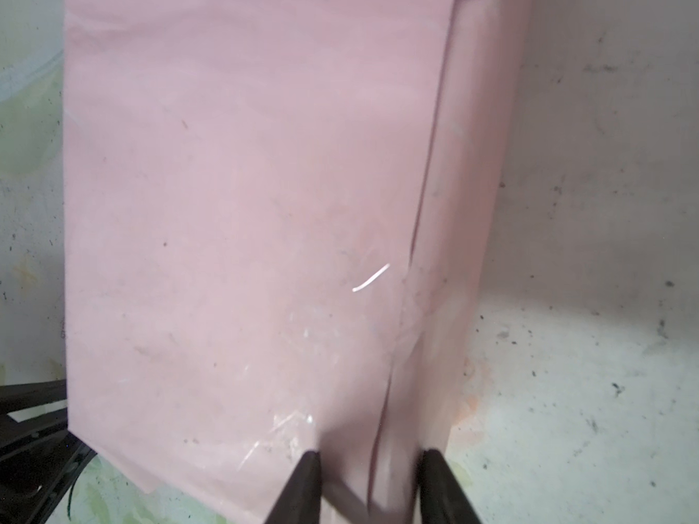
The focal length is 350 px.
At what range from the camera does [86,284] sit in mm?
130

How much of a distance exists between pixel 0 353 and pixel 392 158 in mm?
415

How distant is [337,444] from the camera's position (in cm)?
8.6

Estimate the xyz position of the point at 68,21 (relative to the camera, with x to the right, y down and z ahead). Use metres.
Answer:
(-0.088, -0.072, 0.119)

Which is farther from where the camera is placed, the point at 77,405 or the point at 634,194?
the point at 77,405

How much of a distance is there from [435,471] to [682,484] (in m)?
0.115

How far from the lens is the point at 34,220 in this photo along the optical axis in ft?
0.933

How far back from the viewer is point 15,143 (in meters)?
0.285

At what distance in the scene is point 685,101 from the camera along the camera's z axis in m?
0.112

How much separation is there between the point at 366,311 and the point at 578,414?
0.369 ft

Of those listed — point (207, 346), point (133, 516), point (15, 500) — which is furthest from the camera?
point (133, 516)

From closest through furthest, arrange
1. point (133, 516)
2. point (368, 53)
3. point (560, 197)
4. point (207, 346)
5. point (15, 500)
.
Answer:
point (368, 53), point (207, 346), point (560, 197), point (15, 500), point (133, 516)

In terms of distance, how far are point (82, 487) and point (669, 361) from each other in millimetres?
398

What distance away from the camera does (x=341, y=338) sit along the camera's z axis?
84 millimetres

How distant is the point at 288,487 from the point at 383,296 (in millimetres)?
45

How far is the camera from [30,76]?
0.269 meters

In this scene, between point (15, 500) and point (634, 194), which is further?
point (15, 500)

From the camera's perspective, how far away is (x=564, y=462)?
5.38 inches

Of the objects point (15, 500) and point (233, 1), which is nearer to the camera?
point (233, 1)

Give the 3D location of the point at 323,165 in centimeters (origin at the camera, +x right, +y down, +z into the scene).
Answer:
(-0.6, -2.1, 8.4)

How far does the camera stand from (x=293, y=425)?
9.3cm

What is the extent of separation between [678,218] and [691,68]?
4.7 centimetres

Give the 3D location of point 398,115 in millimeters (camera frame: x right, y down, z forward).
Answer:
(11, -29, 75)
